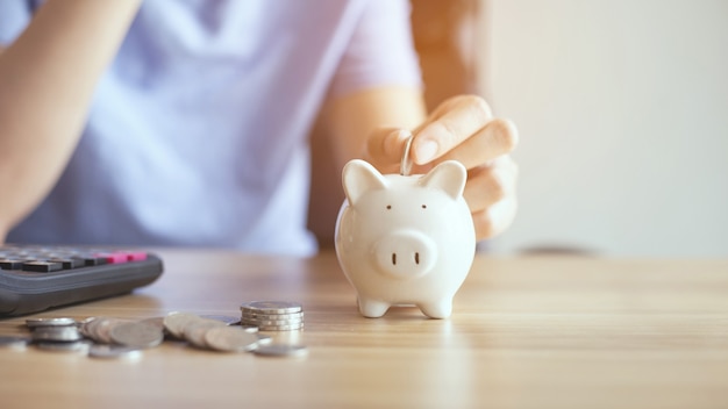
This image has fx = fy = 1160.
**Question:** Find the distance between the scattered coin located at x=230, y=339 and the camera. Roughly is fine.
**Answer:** It's 435 mm away.

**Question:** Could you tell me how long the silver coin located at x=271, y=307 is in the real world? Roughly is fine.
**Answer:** Probably 26 mm.

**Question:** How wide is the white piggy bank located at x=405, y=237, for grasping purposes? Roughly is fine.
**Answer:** My estimate is 61 mm.

